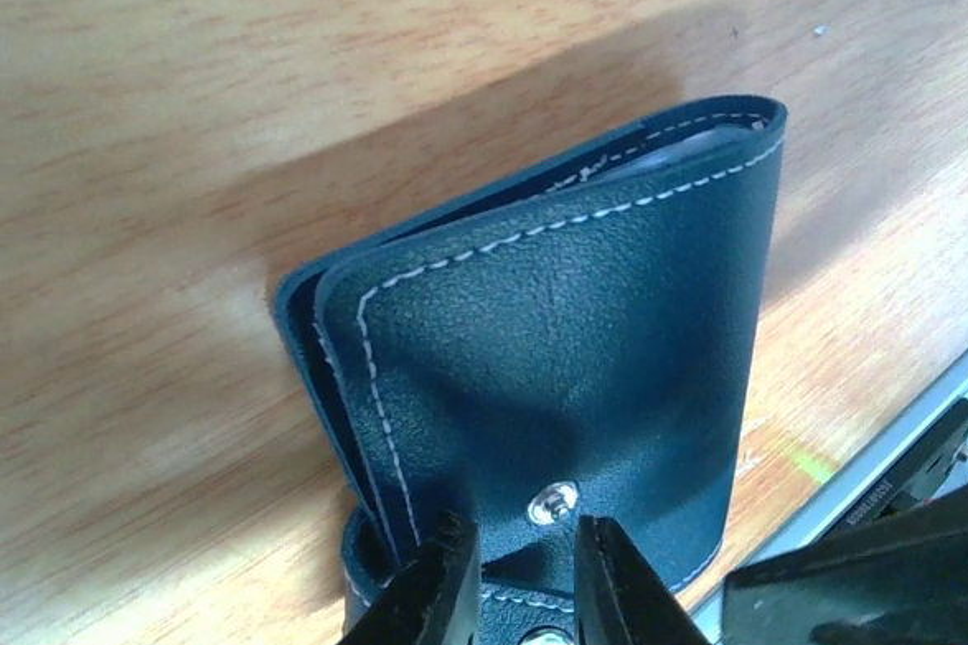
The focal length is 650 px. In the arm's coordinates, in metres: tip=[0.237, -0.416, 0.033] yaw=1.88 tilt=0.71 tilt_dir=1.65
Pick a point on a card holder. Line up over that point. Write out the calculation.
Card holder: pixel (521, 360)
Going straight down, the gripper lands at: (506, 529)
Error right in the image ≈ 0.003 m
Error up in the image ≈ 0.030 m
Image right, in the arm's axes = (cos(yaw), sin(yaw)) = (cos(1.88), sin(1.88)) = (-0.304, 0.953)
Image up, in the arm's axes = (-sin(yaw), cos(yaw)) = (-0.953, -0.304)
Move = error right × image right + error up × image up = 0.003 × (-0.304, 0.953) + 0.030 × (-0.953, -0.304) = (-0.030, -0.006) m
Target = tip + move = (0.237, -0.416) + (-0.030, -0.006) = (0.207, -0.422) m
Length of the move = √((-0.030)² + (-0.006)²) = 0.031 m
Lined up before moving (within 0.02 m)? 0.031 ≥ 0.02, so no
